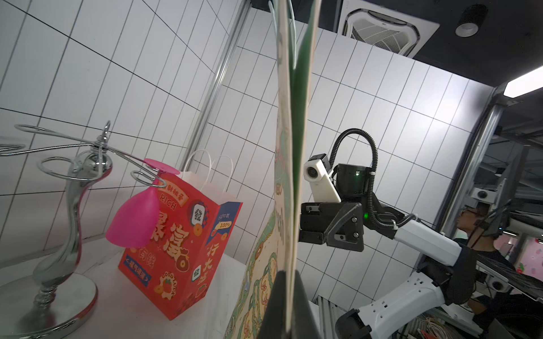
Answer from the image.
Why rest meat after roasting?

To help it stay juicy

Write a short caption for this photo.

A robot arm works near a metal stand and a printed bag in a white-tiled room.

Is point (370, 253) nearer the camera than the red printed bag at (176, 235) is?

No.

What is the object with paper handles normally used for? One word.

Carrying

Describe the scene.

A robot arm reaches in from the right over a light surface in front of white tiled walls. On the left there is a shiny metal stand with curved arms and a bright pink item on it, next to a printed paper bag with handles. A patterned item with a green inside hangs close to the camera in the middle.

